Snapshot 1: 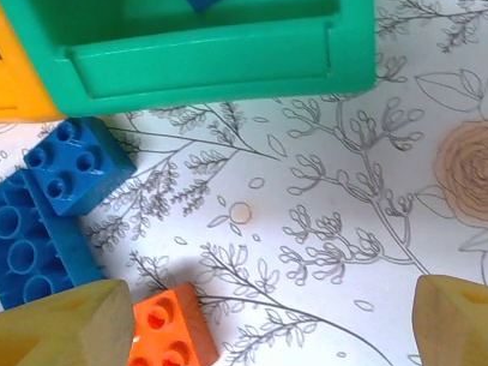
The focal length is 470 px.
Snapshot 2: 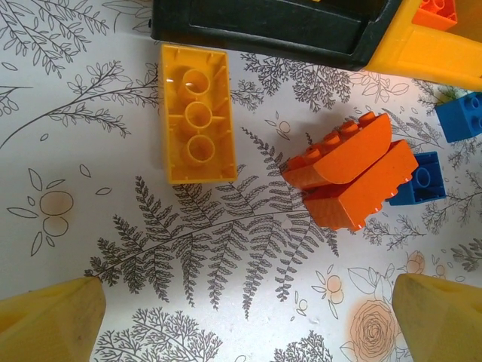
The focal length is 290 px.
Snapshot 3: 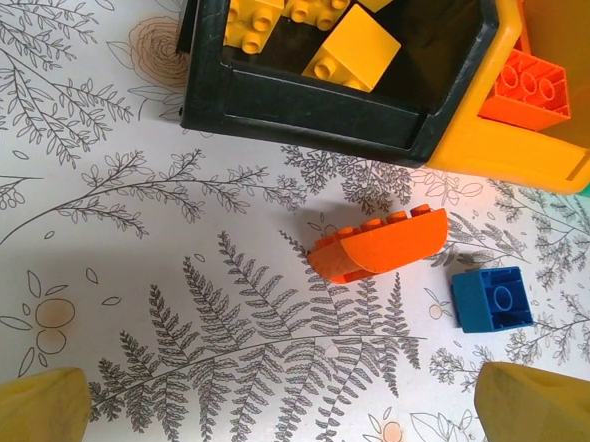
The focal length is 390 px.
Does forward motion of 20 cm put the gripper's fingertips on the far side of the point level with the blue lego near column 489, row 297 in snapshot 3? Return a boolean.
True
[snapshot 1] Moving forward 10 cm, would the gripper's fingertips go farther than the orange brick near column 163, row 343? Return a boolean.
True
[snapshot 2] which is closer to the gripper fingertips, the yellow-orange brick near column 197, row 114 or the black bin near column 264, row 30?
yellow-orange brick
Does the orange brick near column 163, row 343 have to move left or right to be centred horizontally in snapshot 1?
right
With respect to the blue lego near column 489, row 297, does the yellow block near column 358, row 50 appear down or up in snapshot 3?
up
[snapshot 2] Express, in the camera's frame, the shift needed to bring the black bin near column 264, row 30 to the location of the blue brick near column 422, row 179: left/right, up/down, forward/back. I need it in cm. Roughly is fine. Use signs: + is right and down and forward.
11, 7, 5
